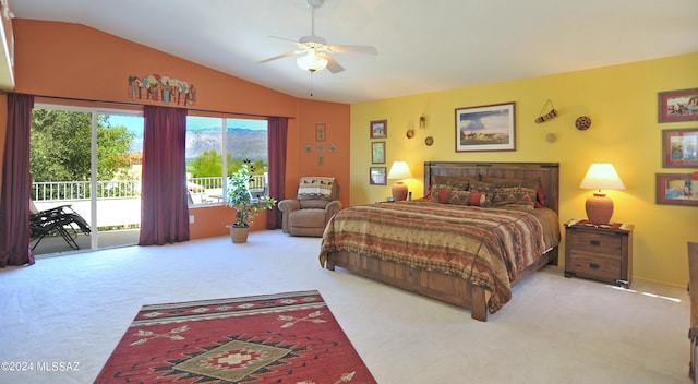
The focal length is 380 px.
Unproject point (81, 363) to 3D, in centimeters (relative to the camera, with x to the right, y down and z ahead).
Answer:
(-168, 108, 235)

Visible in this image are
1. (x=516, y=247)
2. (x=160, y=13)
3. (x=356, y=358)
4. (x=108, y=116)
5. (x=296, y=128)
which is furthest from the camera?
(x=296, y=128)

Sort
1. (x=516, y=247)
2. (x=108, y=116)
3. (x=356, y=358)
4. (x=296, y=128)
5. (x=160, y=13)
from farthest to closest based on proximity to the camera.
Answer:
(x=296, y=128), (x=108, y=116), (x=160, y=13), (x=516, y=247), (x=356, y=358)

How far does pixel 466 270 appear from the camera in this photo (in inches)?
123

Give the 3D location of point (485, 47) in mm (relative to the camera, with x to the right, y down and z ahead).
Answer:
(1528, -1613, 4188)

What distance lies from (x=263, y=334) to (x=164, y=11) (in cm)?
379

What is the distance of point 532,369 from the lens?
2.31 metres

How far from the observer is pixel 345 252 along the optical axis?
427 cm

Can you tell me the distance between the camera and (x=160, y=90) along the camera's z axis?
5.67m

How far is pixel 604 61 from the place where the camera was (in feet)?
13.7

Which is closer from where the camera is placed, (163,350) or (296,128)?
(163,350)

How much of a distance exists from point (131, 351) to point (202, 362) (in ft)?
1.74

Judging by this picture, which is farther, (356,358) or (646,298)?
(646,298)

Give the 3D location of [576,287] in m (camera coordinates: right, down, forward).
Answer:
(2.33, 0.98, 3.84)

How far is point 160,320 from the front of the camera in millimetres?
3002

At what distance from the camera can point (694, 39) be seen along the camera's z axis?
3.48 m

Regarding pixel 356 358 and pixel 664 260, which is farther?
pixel 664 260

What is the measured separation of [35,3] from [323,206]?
4.62 meters

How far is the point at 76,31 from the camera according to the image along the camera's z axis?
4.95m

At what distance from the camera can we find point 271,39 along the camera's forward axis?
4.61 metres

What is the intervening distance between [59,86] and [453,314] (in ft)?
17.9

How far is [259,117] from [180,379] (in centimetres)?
530

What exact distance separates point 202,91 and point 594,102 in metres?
5.56
